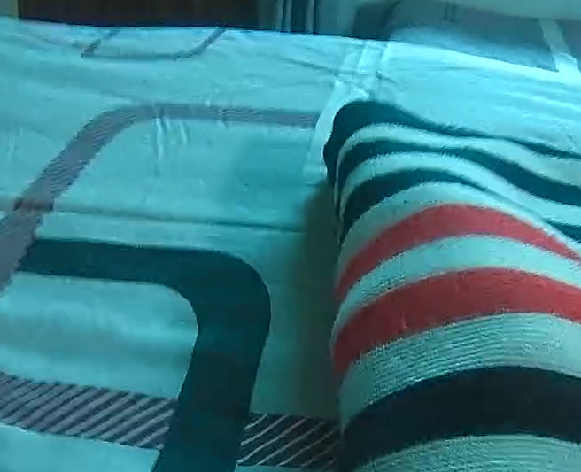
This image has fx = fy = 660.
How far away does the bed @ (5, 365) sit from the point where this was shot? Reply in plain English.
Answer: In camera coordinates, the bed @ (5, 365) has a depth of 25.2 cm.
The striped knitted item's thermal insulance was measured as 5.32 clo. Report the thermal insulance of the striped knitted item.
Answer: The striped knitted item's thermal insulance is 5.32 clo.
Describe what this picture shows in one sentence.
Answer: A striped knitted item with red, dark and pale bands lies on a bed covered with a pale sheet that has a pattern of rounded lines.
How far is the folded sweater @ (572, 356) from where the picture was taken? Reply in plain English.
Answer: Looking through the camera, the folded sweater @ (572, 356) is about 16.6 cm away.
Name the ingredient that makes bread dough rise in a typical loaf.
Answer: Yeast
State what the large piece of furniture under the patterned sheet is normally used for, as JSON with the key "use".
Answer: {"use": "sleeping or resting"}
